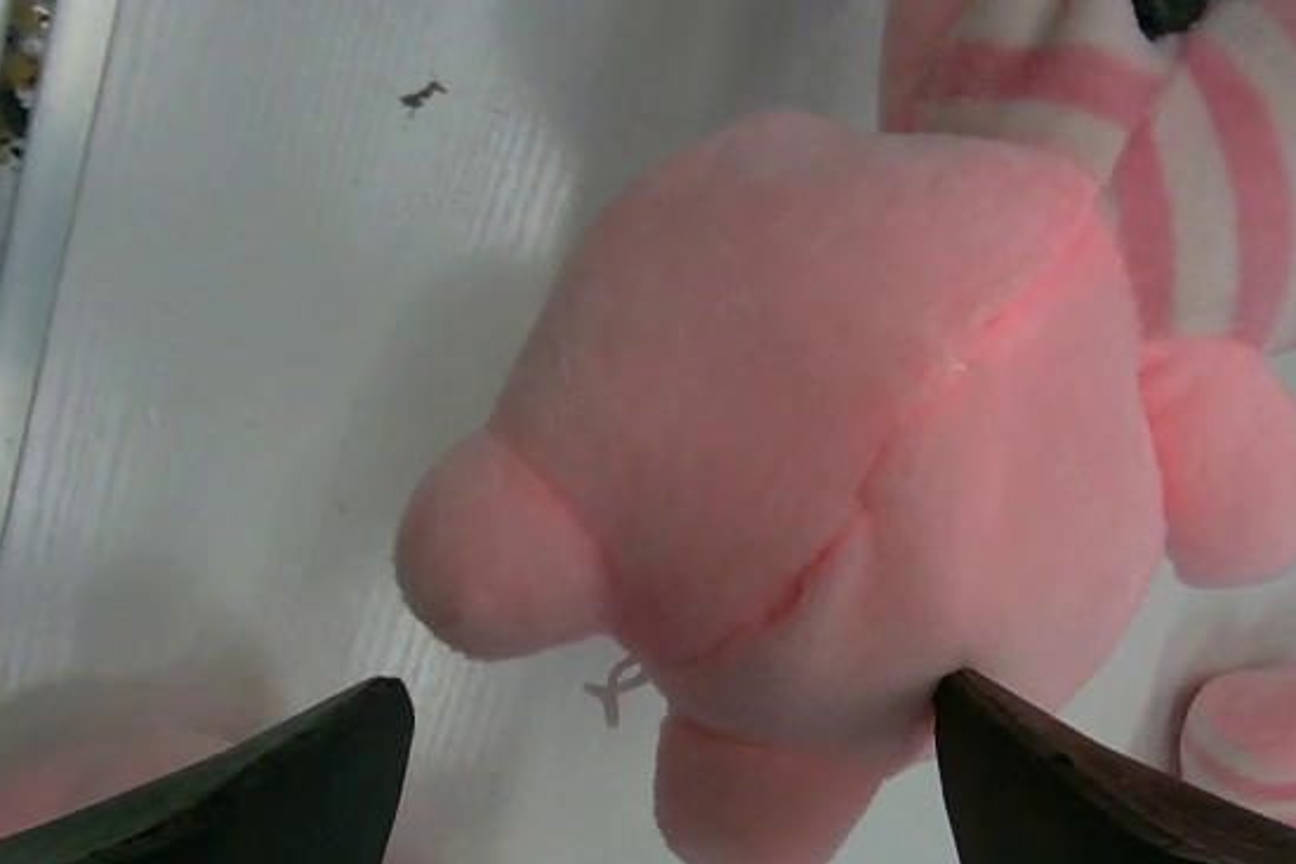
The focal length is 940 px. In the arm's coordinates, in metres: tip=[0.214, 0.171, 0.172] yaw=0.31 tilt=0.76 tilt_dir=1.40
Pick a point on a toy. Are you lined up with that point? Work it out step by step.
Toy: pixel (868, 413)
Spot straight below the gripper: (669, 692)
Offset right in the picture: about 0.018 m
Offset up in the picture: about 0.044 m
Picture right, in the arm's axes = (cos(yaw), sin(yaw)) = (cos(0.31), sin(0.31)) = (0.952, 0.305)
Picture up, in the arm's axes = (-sin(yaw), cos(yaw)) = (-0.305, 0.952)
Move = offset right * picture right + offset up * picture up = 0.018 * (0.952, 0.305) + 0.044 * (-0.305, 0.952) = (0.004, 0.047) m
Target = tip + move = (0.214, 0.171) + (0.004, 0.047) = (0.218, 0.218) m
Length of the move = sqrt(0.004^2 + 0.047^2) = 0.047 m
Lined up (within 0.02 m)? 0.047 >= 0.02, so no
